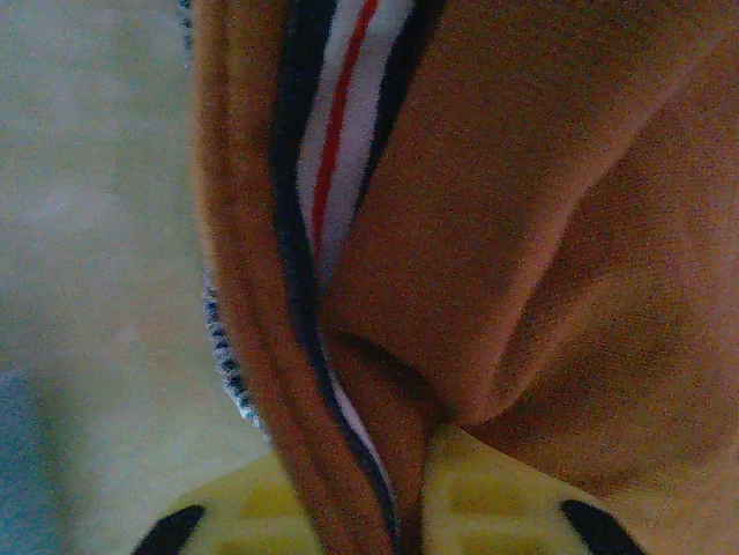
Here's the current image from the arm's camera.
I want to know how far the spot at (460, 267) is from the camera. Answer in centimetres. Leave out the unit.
8.9

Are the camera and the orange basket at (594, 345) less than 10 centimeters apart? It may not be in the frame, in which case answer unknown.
unknown

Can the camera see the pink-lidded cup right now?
No.

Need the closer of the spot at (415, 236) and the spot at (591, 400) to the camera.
spot at (415, 236)

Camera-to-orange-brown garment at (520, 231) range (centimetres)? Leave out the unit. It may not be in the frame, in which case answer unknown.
8.7

